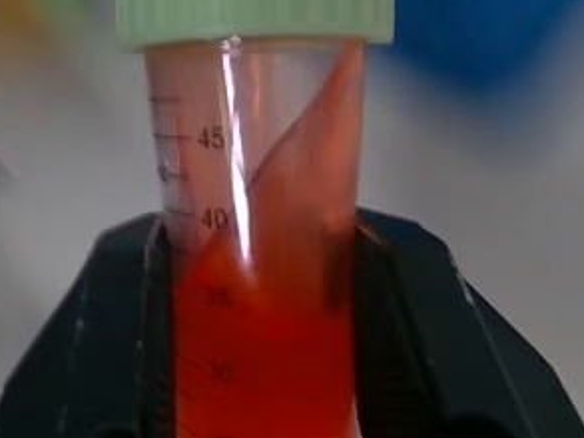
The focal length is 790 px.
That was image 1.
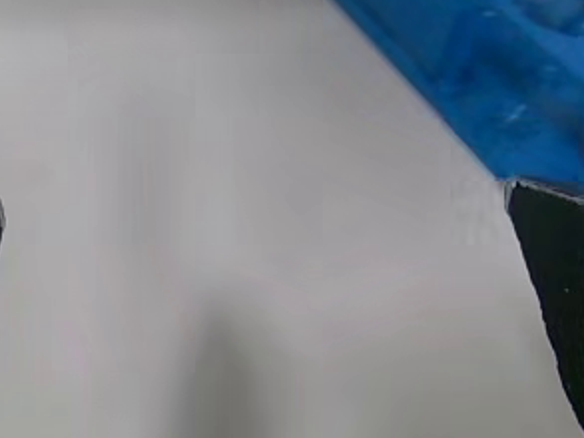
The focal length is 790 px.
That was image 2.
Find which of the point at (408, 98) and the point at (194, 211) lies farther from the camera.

The point at (408, 98).

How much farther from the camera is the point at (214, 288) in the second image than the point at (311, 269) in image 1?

10.0 cm.

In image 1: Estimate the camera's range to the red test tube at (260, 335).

About 9.3 cm.

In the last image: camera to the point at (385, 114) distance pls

About 25.7 cm.

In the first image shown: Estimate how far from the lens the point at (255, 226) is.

About 9.0 cm.

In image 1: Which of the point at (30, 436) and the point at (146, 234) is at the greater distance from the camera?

The point at (146, 234).

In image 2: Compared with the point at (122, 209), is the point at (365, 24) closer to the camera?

No.

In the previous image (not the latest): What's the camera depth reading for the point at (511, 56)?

About 21.5 cm.

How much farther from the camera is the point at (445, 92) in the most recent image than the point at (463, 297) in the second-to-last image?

18.0 cm.

